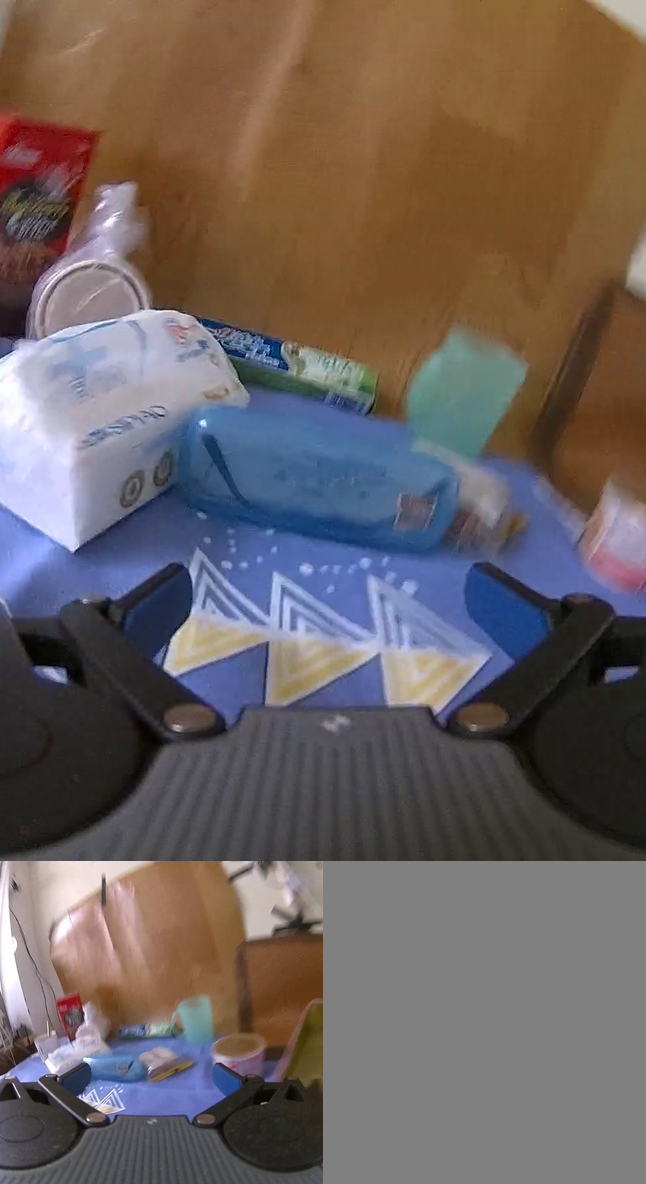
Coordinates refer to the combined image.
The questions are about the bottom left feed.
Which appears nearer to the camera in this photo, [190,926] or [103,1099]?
[103,1099]

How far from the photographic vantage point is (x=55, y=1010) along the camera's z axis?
33.92 inches

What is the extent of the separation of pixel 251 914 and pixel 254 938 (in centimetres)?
6.8

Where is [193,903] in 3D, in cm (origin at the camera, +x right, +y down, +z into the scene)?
(9.2, -32.2, 42.3)

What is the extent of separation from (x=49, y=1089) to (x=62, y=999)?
0.592 m

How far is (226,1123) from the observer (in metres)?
0.053

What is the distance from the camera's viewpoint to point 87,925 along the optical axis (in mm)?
589

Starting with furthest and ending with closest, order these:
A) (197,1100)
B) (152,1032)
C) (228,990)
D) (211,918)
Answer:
(152,1032), (228,990), (211,918), (197,1100)

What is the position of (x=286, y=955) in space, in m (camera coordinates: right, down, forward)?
(0.310, -0.161, 0.358)

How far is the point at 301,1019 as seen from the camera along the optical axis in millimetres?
252

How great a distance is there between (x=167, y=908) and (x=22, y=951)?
30.22 inches

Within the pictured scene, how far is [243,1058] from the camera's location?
246mm

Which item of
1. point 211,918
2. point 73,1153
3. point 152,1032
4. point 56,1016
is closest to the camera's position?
point 73,1153

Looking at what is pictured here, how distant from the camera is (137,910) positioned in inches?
19.53

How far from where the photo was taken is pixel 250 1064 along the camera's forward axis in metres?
0.245

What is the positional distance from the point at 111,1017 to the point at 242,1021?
1.576 ft

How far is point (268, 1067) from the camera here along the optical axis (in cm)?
27.5

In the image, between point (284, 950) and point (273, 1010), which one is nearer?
point (284, 950)

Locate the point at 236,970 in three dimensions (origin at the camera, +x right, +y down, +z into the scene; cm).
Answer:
(19.5, -13.3, 44.2)

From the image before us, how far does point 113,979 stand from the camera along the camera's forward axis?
63.7 centimetres

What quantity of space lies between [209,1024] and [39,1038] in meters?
0.563

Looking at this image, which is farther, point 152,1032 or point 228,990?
point 152,1032

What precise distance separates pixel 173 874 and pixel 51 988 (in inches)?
30.12
